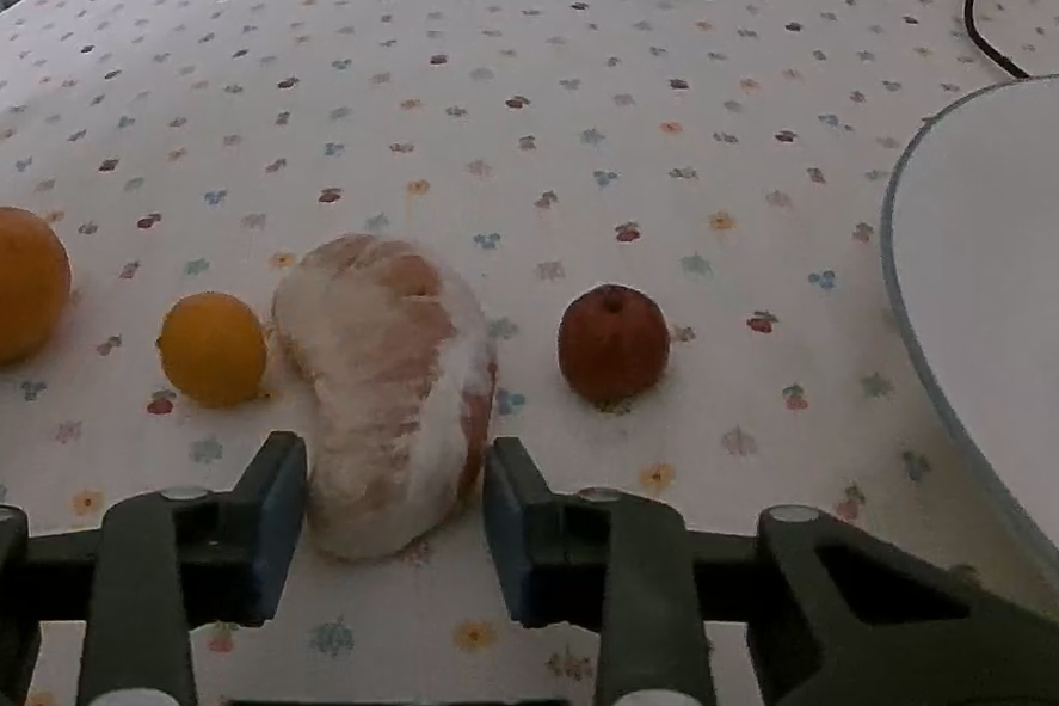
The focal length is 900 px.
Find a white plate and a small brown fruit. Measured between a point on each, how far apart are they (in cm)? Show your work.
White plate: at (1039, 194), depth ≈ 18.5 cm
Small brown fruit: at (614, 339), depth ≈ 17.8 cm
Difference across the image ≈ 12.3 cm
Depth difference = 18.5 - 17.8 = 0.7 cm
Total distance = sqrt(difference across the image^2 + depth difference^2) = sqrt(12.3^2 + 0.7^2) = 12.3 cm
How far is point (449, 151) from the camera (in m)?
0.278
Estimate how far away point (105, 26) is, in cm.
42.0
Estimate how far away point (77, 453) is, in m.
0.194
